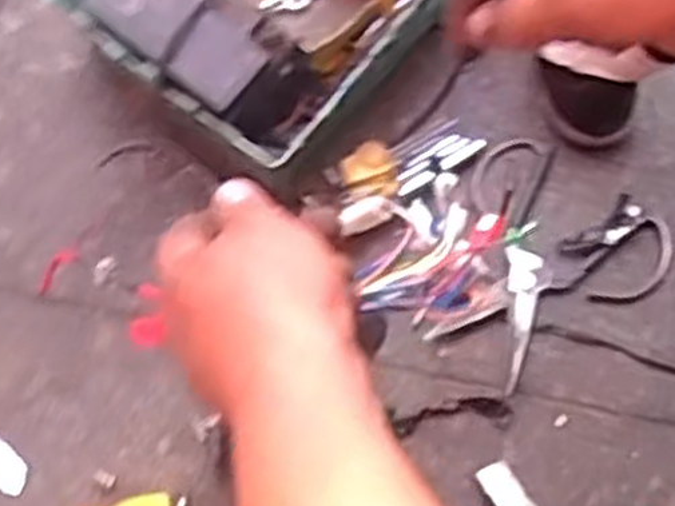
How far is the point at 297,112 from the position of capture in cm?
81.0

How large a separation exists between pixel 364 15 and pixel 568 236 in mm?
232

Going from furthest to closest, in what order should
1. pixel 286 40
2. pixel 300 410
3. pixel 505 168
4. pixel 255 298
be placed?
pixel 505 168 → pixel 286 40 → pixel 255 298 → pixel 300 410

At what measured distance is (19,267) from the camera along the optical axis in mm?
798

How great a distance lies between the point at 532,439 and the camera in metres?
0.76

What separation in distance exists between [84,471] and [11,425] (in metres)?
0.07

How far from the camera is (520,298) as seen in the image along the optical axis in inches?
30.80

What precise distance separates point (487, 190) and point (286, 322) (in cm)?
47.3

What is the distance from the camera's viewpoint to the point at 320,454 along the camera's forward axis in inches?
12.89

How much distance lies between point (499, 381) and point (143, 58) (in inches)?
13.85

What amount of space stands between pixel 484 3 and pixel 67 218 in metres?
0.46

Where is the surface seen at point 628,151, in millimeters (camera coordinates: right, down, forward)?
(235, -82, 833)

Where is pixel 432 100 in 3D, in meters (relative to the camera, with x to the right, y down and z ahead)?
(0.077, -0.124, 0.833)

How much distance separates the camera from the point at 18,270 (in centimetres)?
79.8

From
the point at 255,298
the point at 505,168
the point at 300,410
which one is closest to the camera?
the point at 300,410

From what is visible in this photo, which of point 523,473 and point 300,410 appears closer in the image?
point 300,410

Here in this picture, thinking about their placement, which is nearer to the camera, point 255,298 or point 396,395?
point 255,298

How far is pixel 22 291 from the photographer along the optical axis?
79.6cm

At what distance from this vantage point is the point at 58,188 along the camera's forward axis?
2.664 feet

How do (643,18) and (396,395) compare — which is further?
(396,395)

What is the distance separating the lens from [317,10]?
798 millimetres

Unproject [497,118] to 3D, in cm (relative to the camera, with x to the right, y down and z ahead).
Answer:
(13.0, -10.9, 83.3)

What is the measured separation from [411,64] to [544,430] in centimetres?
30.1
